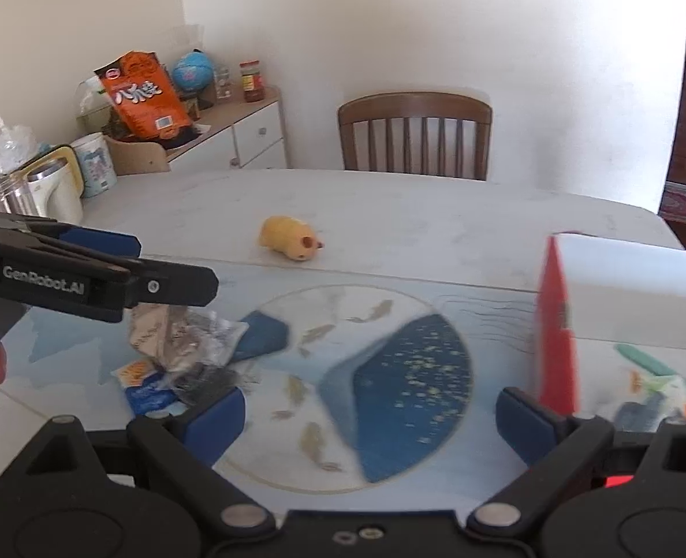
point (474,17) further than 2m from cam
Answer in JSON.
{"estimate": false}
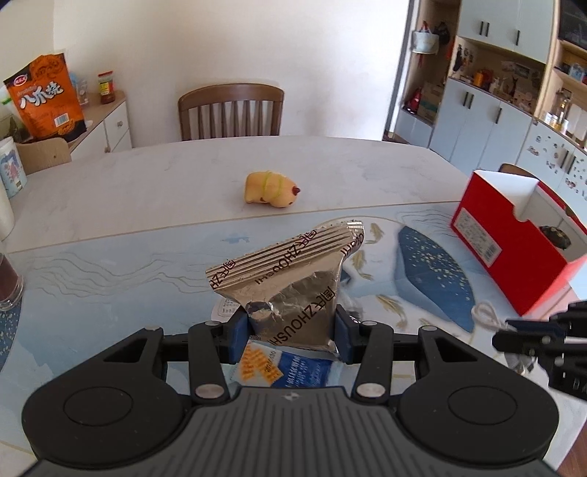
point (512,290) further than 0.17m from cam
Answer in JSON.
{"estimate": true}
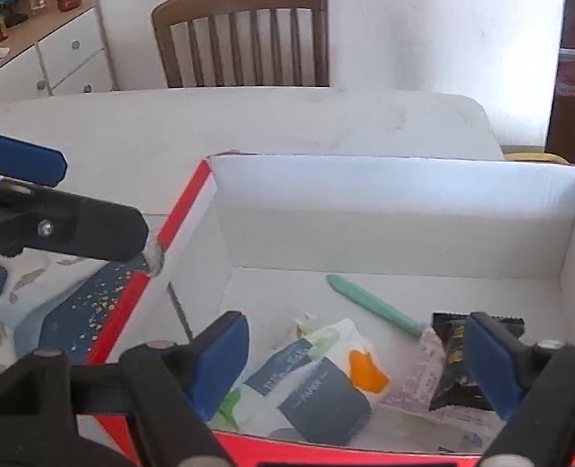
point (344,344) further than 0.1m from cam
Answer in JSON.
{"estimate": true}
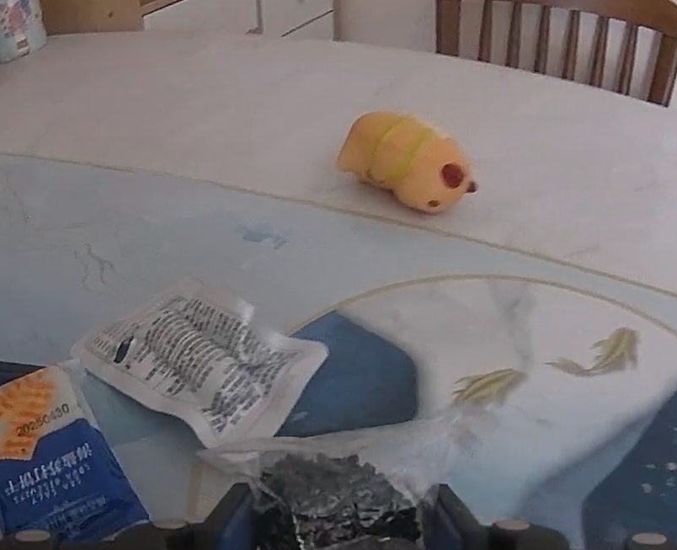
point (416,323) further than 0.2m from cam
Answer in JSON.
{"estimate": true}
